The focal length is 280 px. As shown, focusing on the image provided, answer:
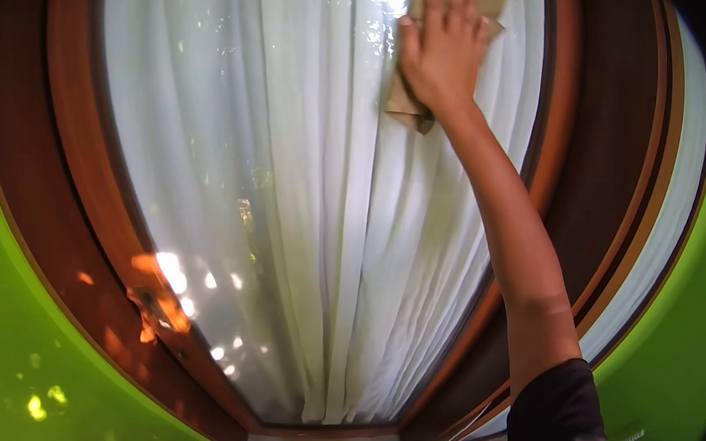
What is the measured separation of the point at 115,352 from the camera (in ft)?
1.187

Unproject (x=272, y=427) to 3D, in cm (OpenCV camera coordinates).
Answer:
(-37.6, 101.2, 102.7)

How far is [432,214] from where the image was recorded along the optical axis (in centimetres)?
42.1

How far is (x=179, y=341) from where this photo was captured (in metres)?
0.503

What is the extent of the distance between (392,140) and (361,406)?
3.393 feet

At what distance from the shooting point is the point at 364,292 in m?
0.508

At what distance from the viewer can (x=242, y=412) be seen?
2.730 feet

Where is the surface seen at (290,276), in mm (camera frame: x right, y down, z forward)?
(-113, 102, 485)

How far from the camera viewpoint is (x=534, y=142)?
33.9cm

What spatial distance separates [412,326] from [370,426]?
849 mm

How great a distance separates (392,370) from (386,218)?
56.4cm

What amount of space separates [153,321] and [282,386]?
58.1 cm

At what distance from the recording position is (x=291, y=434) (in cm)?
105.0

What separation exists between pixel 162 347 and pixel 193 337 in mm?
113

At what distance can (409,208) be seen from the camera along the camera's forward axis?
1.312 ft

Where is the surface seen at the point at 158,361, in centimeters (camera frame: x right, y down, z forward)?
(-47.7, 34.2, 48.7)

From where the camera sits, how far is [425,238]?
1.459 feet
